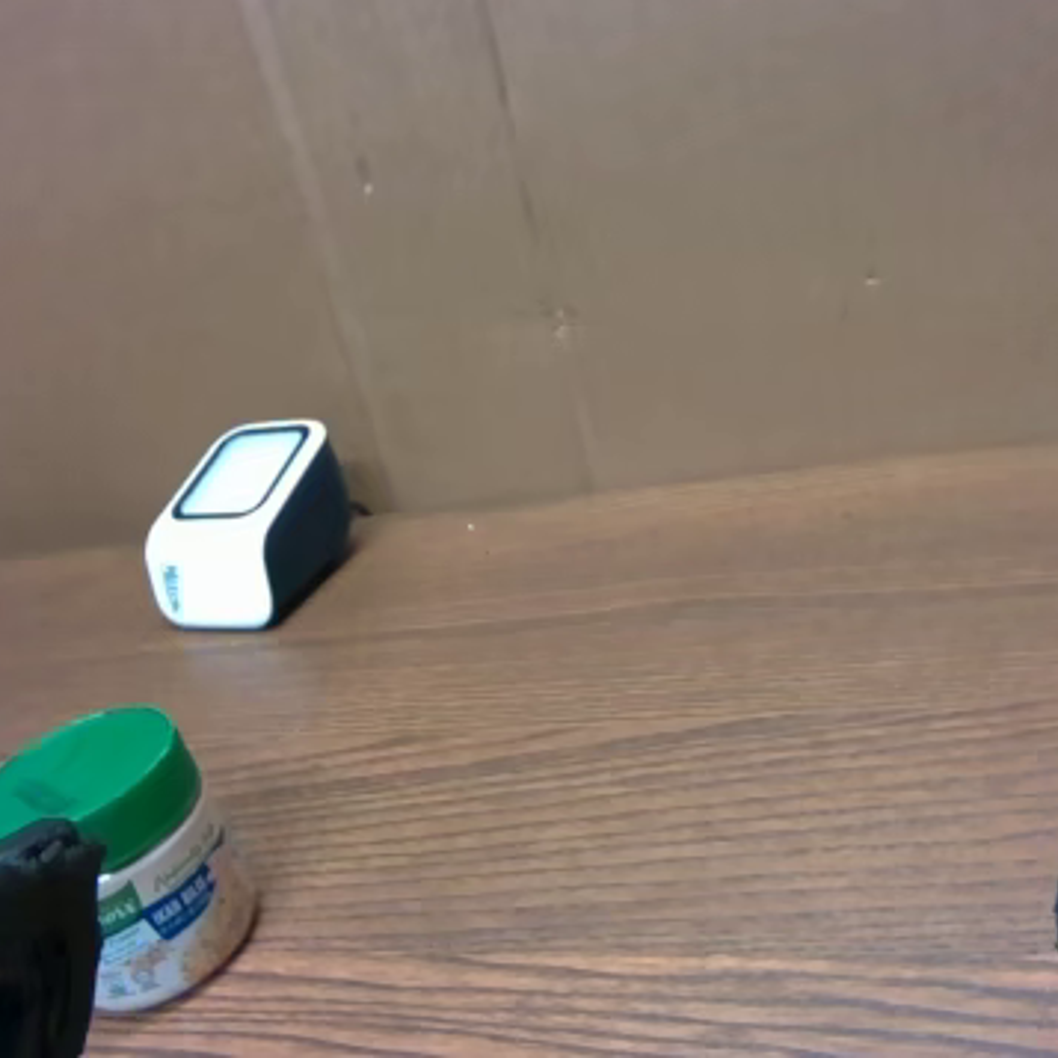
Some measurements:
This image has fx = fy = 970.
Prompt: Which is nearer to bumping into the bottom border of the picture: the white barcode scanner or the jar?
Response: the jar

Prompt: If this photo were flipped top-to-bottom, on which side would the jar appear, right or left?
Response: left

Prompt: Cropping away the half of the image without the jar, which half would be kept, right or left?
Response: left

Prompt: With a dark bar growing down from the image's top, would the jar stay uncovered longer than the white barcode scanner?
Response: yes

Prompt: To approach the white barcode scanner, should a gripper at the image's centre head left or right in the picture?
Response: left

